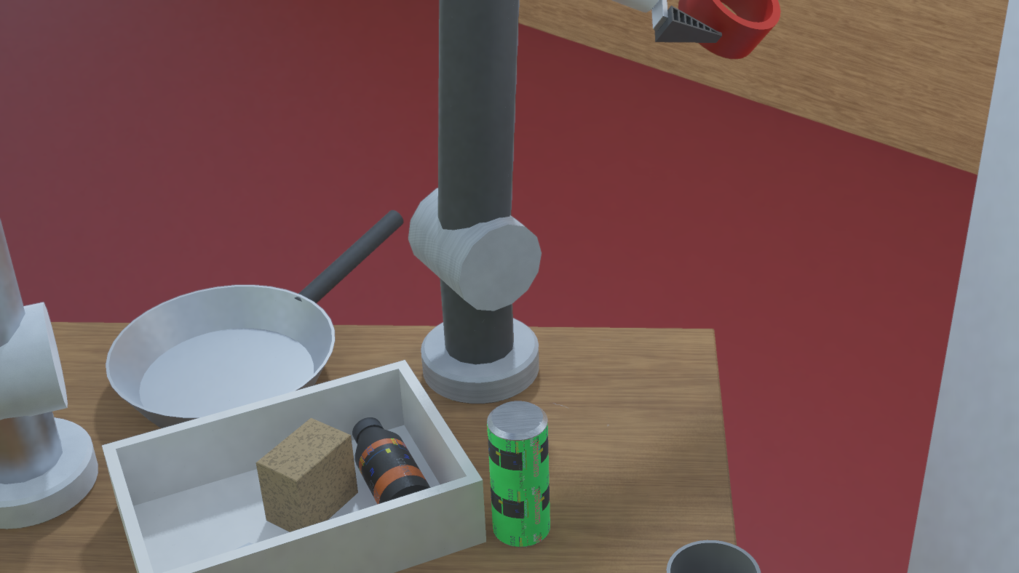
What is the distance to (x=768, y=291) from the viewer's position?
313.4 cm

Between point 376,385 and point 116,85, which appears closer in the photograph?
point 376,385

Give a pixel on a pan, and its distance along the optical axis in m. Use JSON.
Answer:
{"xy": [231, 343], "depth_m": 1.509}

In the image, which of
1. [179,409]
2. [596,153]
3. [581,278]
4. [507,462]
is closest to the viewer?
[507,462]

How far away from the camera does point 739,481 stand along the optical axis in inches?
102.03

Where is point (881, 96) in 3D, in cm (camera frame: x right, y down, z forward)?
(101.1, -51.7, 366.7)

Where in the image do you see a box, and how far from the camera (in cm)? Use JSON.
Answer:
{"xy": [307, 476], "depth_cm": 121.6}

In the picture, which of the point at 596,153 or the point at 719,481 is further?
the point at 596,153

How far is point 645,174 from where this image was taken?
362.5 centimetres

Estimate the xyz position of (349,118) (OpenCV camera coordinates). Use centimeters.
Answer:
(-47.2, -49.3, 397.2)

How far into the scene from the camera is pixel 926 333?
2.976 meters

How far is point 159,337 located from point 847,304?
6.440 feet

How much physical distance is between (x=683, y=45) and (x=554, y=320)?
1361 millimetres

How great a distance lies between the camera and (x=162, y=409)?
1.414 metres

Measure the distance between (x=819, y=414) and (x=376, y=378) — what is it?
63.79 inches

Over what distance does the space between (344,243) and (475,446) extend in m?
2.079

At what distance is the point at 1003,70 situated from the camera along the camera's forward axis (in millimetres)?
1308

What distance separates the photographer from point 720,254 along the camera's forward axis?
327.6 centimetres

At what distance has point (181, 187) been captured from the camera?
3.655m
